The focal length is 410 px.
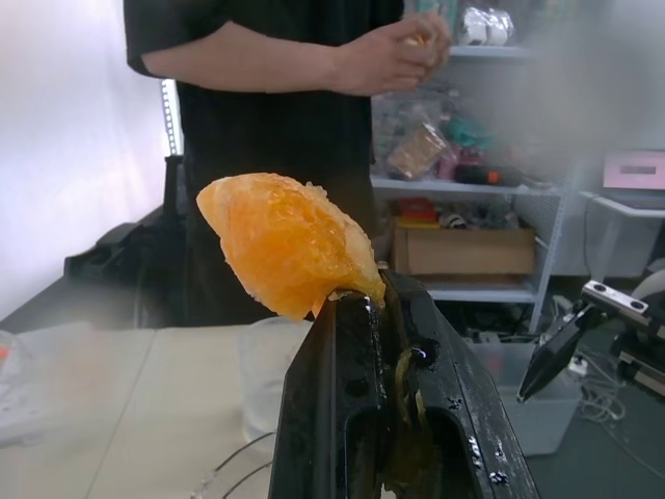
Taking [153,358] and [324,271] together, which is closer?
[324,271]

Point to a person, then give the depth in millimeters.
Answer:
(291, 83), 527 millimeters

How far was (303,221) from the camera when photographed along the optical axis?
0.295 ft

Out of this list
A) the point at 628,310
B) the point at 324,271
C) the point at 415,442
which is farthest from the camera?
the point at 628,310

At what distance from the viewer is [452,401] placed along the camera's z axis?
0.202 feet

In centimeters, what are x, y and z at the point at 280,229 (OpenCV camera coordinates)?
(-1.1, -0.5, 9.0)

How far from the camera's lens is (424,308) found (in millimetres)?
79

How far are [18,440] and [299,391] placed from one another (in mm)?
488

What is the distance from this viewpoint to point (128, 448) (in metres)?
0.41

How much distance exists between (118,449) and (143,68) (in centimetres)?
47.3

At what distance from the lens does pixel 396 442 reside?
6.5 centimetres

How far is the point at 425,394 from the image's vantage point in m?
0.06

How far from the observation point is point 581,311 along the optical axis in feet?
0.75

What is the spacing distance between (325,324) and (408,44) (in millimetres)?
486

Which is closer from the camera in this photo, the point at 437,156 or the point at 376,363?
the point at 376,363

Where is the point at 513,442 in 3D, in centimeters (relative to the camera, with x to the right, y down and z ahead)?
(2.7, 2.8, 5.9)

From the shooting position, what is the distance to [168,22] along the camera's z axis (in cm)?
51.2

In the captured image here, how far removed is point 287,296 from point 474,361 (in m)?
0.04
